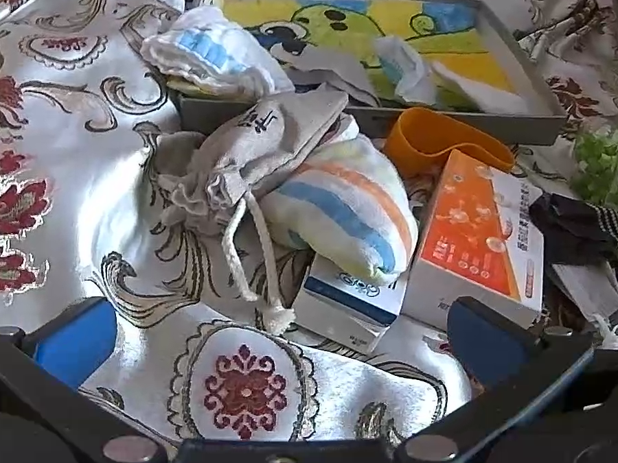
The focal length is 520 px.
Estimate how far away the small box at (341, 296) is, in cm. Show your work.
Real size ≈ 5.0 cm
Opposite edges: (303, 281), (396, 318)
Apparent size = √((396 − 303)² + (318 − 281)²) = 100 px
Depth = focal length × real size ÷ apparent size = 520 × 5.0 ÷ 100 = 26.0 cm
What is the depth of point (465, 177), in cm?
32.9
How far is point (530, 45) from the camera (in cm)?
59.2
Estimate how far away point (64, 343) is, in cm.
10.8
